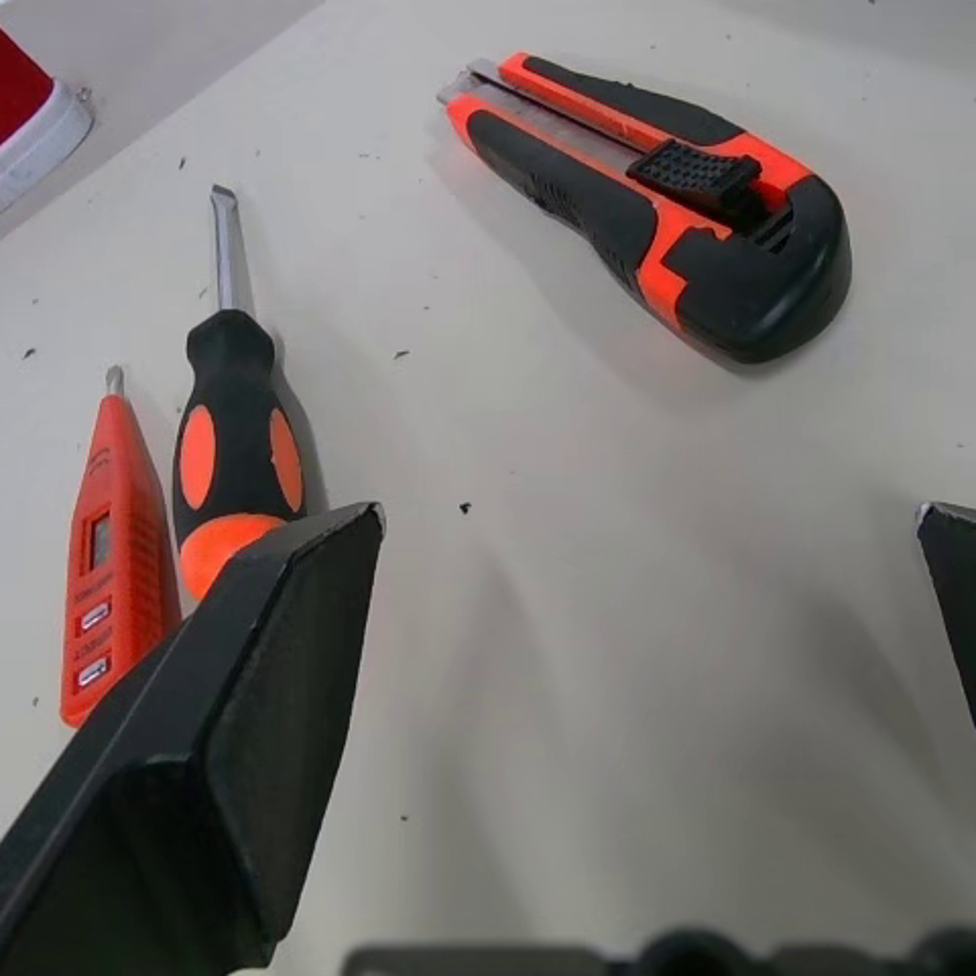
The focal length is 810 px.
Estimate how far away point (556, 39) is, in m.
0.218
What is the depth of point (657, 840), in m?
0.105
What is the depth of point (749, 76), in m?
0.179
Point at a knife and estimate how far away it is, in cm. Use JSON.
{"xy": [651, 194], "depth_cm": 15.0}
